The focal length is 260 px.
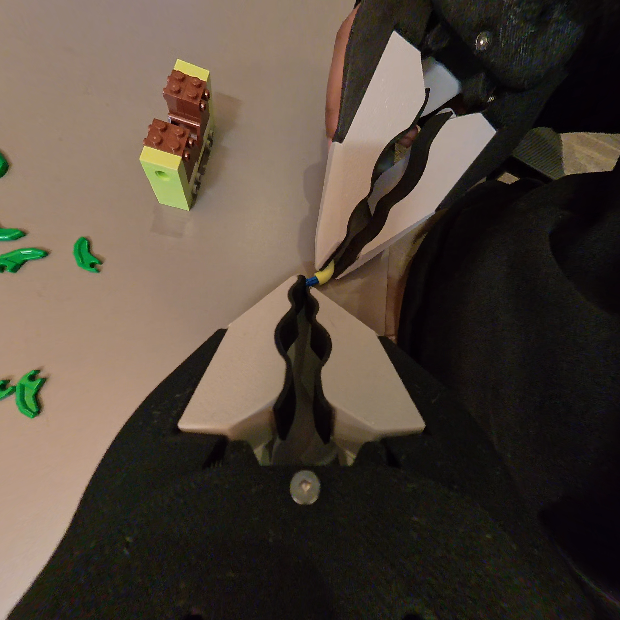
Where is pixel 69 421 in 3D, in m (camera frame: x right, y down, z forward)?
(-0.104, 0.049, 0.113)

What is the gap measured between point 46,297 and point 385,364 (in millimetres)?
154

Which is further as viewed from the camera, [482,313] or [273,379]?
[482,313]

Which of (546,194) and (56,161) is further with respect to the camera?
(546,194)

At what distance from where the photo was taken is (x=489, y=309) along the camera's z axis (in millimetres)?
133

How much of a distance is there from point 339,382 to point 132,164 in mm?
165

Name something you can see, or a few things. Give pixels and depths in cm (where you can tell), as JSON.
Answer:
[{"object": "half-built block", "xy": [178, 134], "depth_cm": 12.2}, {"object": "tiny blue peg", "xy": [311, 282]}, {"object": "table", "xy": [84, 67], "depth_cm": 15.2}]

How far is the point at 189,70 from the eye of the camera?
0.133 m

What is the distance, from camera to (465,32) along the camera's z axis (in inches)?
3.90

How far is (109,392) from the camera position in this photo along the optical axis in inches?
4.70

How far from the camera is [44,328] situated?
11.8 cm

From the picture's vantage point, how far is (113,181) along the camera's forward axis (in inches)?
5.57

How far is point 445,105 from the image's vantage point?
0.133 m

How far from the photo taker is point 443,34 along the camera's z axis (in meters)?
0.101

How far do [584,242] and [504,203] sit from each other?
79 mm

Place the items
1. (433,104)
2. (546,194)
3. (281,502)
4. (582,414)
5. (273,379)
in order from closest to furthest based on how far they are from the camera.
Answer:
(281,502) < (273,379) < (582,414) < (433,104) < (546,194)

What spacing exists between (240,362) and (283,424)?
24 millimetres

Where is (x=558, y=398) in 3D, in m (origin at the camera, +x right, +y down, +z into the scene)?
(0.109, 0.039, 0.115)
